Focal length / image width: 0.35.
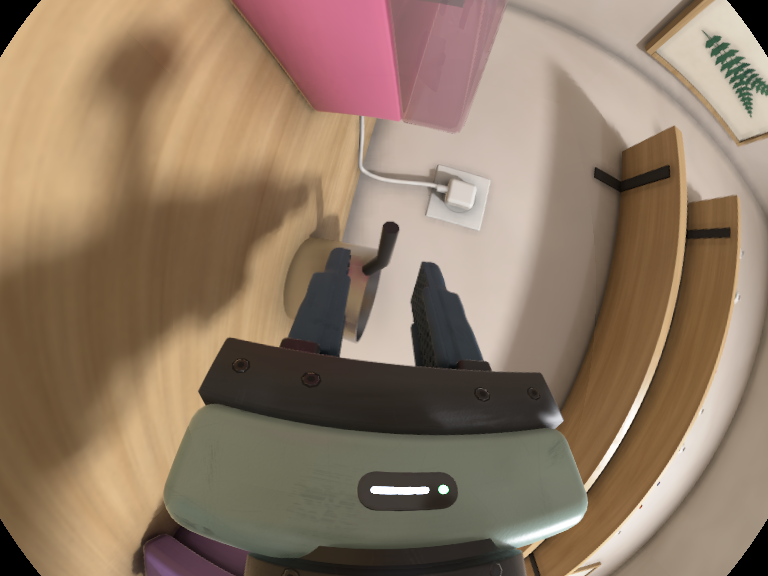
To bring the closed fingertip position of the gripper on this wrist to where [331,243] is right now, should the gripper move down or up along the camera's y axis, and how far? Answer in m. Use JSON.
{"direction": "up", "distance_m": 0.037}

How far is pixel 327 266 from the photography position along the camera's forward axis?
125 millimetres

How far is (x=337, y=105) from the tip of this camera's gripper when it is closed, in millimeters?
132

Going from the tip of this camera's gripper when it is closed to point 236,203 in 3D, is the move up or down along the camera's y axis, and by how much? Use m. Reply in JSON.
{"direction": "up", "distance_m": 0.044}

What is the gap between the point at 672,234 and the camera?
0.683 ft

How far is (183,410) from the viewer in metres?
0.121

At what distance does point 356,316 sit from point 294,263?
0.076 metres

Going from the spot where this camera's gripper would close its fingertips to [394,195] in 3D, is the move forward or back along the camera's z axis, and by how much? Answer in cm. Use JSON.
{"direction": "forward", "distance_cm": 22.8}

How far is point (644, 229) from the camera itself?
0.882ft

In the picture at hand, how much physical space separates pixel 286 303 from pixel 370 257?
0.299 ft

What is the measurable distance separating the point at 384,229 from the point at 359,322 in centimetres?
15.7

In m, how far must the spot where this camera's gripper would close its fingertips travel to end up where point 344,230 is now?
0.255

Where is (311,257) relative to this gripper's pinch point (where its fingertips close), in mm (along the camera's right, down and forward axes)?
(-66, -21, 88)

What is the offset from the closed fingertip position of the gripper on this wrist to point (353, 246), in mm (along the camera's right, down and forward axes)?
(-29, -34, 107)

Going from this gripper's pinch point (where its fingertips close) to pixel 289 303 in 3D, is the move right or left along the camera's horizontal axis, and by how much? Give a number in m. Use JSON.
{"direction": "left", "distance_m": 0.088}

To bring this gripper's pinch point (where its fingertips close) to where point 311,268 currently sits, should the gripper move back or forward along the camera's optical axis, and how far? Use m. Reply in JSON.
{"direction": "forward", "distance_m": 0.084}

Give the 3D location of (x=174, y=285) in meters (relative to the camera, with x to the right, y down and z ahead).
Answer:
(-0.103, -0.001, 0.105)

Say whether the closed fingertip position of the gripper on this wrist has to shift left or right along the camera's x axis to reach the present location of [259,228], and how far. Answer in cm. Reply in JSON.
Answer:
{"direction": "left", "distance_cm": 8.6}

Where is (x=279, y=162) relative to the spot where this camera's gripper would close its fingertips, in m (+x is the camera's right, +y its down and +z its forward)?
(-0.074, -0.083, 0.015)

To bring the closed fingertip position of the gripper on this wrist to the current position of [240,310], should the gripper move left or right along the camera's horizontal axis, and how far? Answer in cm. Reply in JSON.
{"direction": "left", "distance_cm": 10.2}
